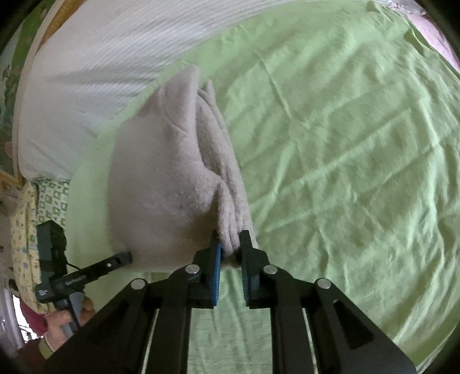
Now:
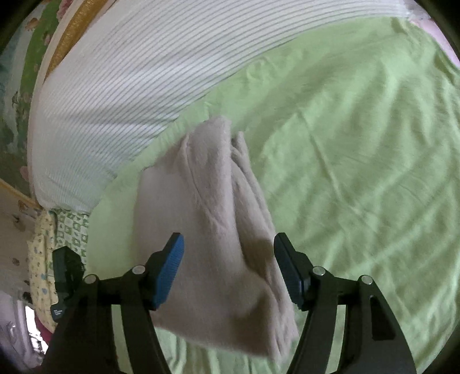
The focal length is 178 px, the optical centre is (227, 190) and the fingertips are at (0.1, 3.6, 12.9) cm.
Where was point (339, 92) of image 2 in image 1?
[298, 47]
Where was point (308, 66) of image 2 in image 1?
[276, 32]
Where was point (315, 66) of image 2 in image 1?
[282, 31]
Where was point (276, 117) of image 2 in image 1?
[242, 68]
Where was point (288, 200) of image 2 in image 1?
[245, 123]
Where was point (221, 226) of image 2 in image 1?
[183, 131]
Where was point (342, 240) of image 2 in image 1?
[293, 150]
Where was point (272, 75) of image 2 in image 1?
[243, 38]
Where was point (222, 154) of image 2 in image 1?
[190, 86]
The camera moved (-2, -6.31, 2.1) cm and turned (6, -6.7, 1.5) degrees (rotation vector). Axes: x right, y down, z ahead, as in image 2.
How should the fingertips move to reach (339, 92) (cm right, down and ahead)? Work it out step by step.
In image 1: (298, 47)
Lens distortion: too large to triangulate
Estimated depth ≈ 15.7 cm
Right of the camera ≈ 13.3 cm
Down from the camera ≈ -11.7 cm
Offset = (right, down, depth) − fingertips = (13.3, -11.7, 15.7) − (0.1, 3.6, 12.9) = (13.2, -15.3, 2.8) cm
If I closed now, would that point be between the fingertips? no
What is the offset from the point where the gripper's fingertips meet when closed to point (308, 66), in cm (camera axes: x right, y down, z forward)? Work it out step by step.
In image 1: (276, 32)
Lens distortion: too large to triangulate
Estimated depth ≈ 19.3 cm
Right of the camera ≈ 11.7 cm
Down from the camera ≈ -18.0 cm
Offset = (right, down, depth) − fingertips = (11.7, -18.0, 19.3) − (0.1, 3.6, 12.9) = (11.6, -21.6, 6.4) cm
If I closed now, would that point be between the fingertips? no
